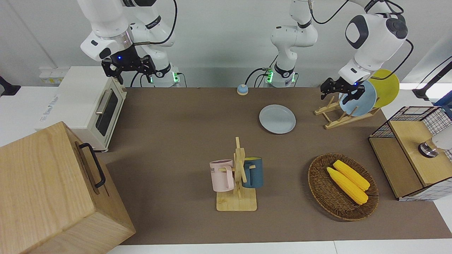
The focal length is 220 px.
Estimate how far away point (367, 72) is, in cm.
70.4
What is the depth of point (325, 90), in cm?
85.9
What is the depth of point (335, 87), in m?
0.826
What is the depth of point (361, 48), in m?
0.692
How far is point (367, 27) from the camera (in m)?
0.661
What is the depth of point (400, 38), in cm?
60.6
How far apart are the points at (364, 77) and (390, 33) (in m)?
0.149
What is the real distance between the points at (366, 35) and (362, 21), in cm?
4.9
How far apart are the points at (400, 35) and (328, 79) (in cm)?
25.0
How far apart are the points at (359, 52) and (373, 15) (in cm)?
11.2
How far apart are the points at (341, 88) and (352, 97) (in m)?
0.087
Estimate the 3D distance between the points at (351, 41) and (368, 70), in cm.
10.9
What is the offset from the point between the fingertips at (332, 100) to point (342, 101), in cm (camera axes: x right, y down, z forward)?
4.2, 0.2, -0.1
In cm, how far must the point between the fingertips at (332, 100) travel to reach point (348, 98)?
5.7
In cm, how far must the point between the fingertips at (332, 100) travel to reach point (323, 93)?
6.7
